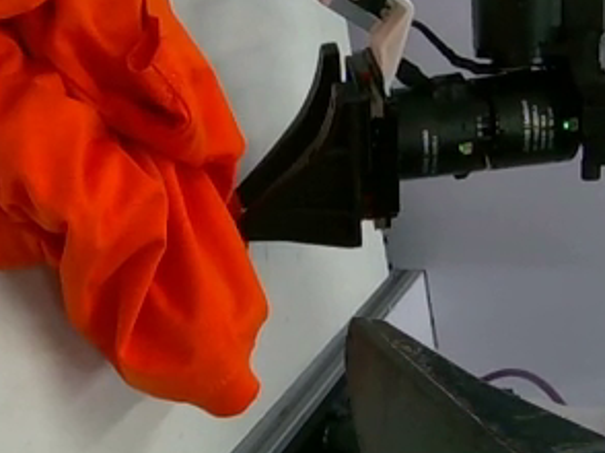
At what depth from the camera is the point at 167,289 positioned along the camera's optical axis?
381 millimetres

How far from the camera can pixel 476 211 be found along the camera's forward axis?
2.819 ft

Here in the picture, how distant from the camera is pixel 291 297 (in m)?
0.637

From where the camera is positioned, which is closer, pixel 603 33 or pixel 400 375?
pixel 400 375

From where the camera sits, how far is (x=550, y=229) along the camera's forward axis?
2.755 ft

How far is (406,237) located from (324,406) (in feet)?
0.952

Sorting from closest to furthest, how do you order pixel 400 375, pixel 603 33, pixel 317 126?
pixel 400 375, pixel 603 33, pixel 317 126

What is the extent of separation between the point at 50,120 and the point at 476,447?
0.898 ft

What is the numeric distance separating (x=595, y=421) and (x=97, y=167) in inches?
15.29

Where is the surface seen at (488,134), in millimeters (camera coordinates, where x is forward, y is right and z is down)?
(481, 102, -51)

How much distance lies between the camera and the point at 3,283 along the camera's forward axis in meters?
0.365

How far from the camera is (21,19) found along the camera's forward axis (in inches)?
14.01

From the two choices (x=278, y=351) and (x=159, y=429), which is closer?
(x=159, y=429)

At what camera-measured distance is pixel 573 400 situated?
89.0 centimetres

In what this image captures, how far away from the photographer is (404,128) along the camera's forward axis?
478 mm

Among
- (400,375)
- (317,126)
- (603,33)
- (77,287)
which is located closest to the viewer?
(400,375)

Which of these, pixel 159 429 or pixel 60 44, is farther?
pixel 159 429

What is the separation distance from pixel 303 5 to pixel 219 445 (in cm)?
36.4

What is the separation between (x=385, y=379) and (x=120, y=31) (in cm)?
28.1

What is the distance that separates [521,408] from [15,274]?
31.4cm

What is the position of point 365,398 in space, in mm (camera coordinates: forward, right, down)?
(141, 10, 29)

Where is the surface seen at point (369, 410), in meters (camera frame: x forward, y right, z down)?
(0.140, 0.011, 0.031)

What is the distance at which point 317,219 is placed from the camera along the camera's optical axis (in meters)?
0.505
